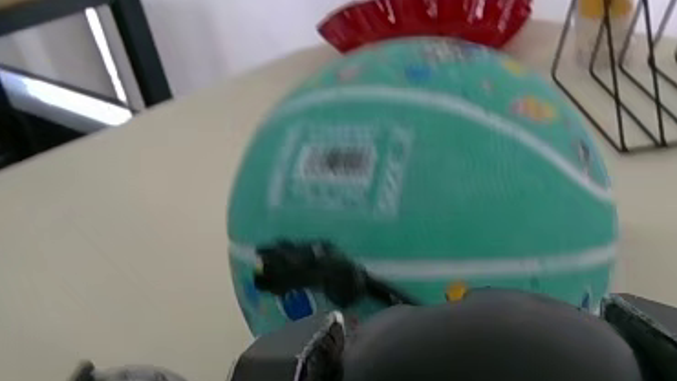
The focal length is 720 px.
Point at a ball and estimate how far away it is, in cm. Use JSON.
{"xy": [429, 156], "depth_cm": 25.0}
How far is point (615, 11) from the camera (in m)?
0.69
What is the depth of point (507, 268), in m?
0.25
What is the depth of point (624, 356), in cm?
7.3
